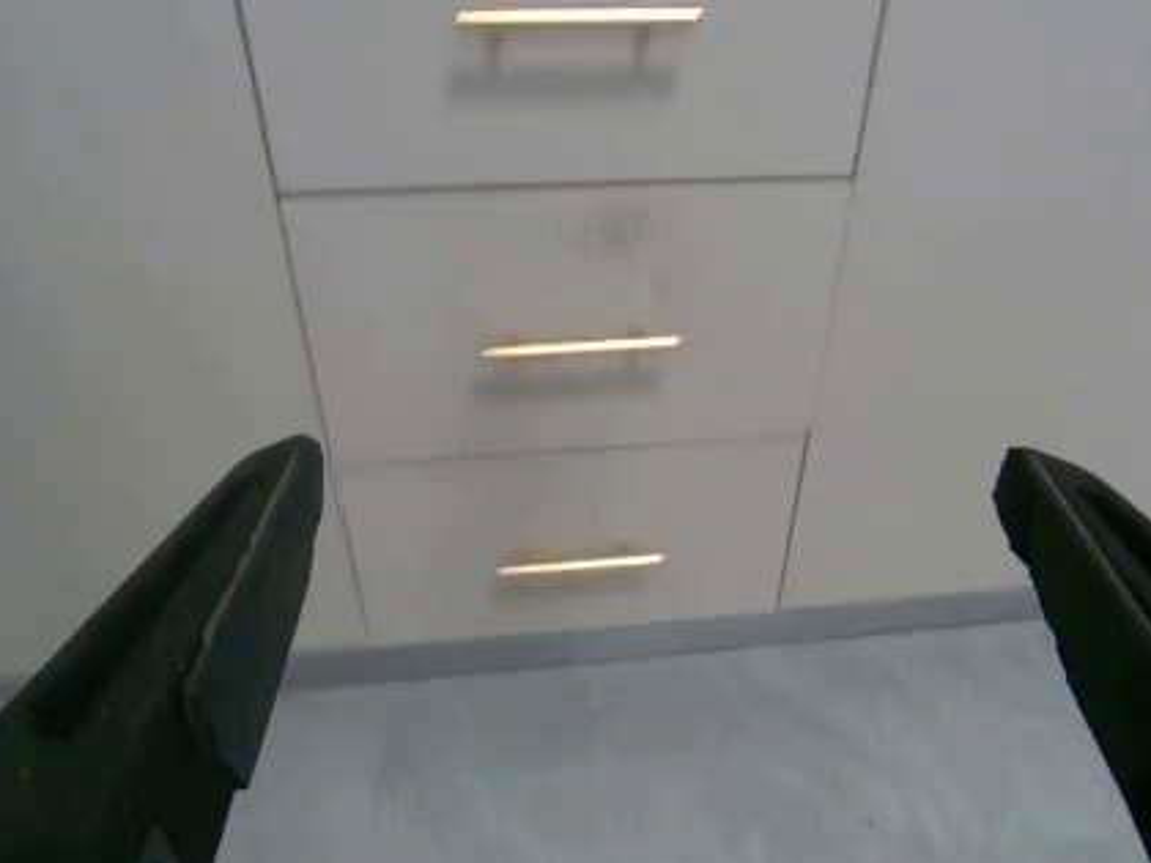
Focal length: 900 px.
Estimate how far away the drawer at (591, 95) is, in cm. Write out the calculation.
Real span ≈ 37.3 cm
Edge pixels: (261, 95), (864, 95)
Span in pixels = 864 − 261 = 603 px
Depth = focal length × real span ÷ span in pixels = 900 × 37.3 ÷ 603 = 55.7 cm
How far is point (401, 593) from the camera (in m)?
0.777
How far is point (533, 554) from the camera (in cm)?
77.4
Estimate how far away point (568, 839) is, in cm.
77.6
